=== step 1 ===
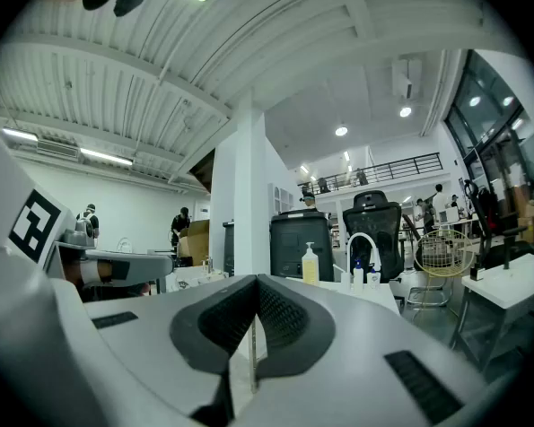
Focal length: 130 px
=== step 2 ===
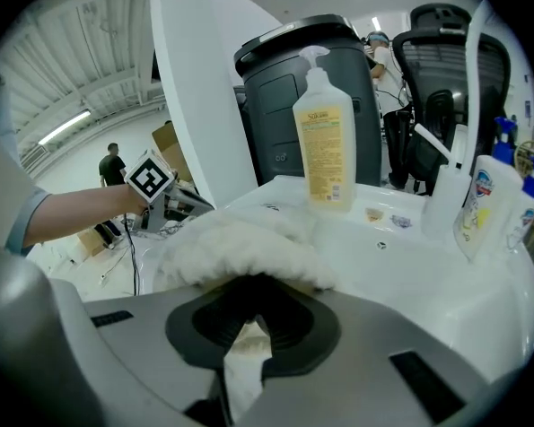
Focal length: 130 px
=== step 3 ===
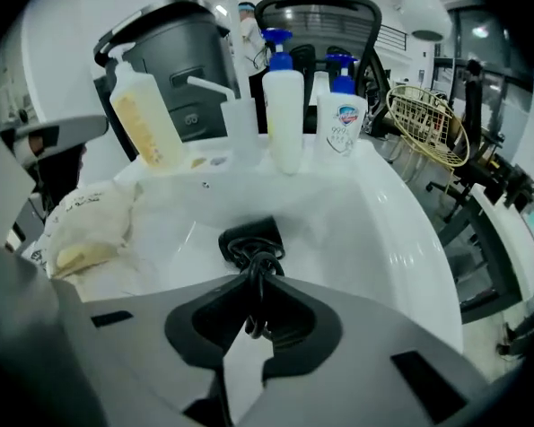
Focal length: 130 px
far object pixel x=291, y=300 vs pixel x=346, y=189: pixel x=346, y=189
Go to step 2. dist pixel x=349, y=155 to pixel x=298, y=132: 0.1 m
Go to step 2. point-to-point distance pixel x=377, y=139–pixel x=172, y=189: 0.6 m
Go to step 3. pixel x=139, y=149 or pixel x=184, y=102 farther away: pixel x=184, y=102
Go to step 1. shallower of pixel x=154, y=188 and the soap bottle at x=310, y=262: the soap bottle at x=310, y=262
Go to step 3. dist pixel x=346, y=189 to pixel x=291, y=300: 0.2 m
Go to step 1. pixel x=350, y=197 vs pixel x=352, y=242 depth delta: 4.0 m
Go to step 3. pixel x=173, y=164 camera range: 0.3 m
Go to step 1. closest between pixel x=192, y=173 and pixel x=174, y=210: pixel x=192, y=173
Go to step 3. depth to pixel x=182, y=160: 0.3 m
